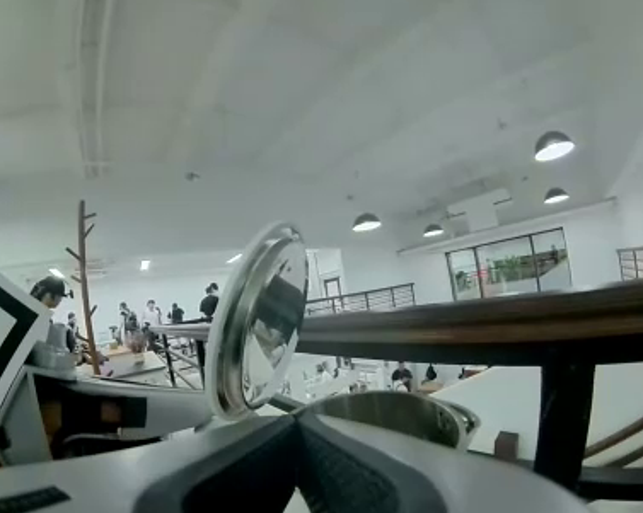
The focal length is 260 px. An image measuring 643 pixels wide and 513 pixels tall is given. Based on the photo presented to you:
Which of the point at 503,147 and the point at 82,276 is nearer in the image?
the point at 82,276

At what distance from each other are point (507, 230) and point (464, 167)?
6.042ft

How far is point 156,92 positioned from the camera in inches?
96.98

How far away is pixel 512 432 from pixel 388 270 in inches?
180.44

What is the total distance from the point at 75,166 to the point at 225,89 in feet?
8.020

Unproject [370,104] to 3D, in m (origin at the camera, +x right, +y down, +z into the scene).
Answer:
(0.679, -2.058, 3.309)

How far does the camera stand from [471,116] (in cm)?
337.0

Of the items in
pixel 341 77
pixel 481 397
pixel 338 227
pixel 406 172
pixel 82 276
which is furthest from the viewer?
pixel 338 227

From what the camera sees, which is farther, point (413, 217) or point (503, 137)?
point (413, 217)

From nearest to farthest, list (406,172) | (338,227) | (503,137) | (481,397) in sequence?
(481,397) → (503,137) → (406,172) → (338,227)

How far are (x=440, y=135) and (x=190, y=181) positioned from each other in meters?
4.093

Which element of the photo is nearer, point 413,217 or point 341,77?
point 341,77

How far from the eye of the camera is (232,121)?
324.7cm

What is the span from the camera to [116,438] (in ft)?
0.332

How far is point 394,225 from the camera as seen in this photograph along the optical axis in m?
5.890

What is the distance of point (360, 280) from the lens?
18.208ft

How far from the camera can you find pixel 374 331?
1.258 ft

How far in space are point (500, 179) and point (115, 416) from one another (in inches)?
247.52

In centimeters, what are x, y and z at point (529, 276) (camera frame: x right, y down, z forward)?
(453.6, 31.6, 485.9)

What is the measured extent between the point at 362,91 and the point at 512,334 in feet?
11.824

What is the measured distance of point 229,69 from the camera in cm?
250.2

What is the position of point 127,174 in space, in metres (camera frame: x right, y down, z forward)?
(-3.009, -1.383, 3.420)

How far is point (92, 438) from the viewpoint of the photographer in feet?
0.306
